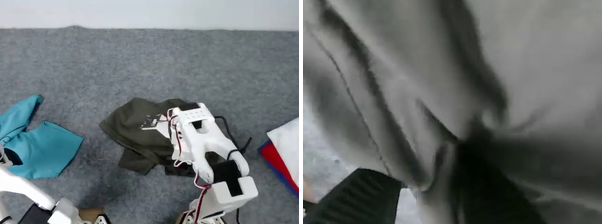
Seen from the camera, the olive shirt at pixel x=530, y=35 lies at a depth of 9 centimetres.
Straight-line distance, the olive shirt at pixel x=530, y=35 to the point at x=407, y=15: 4 centimetres.
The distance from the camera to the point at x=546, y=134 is 10 centimetres.
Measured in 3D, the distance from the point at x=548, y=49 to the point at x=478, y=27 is 2 centimetres.
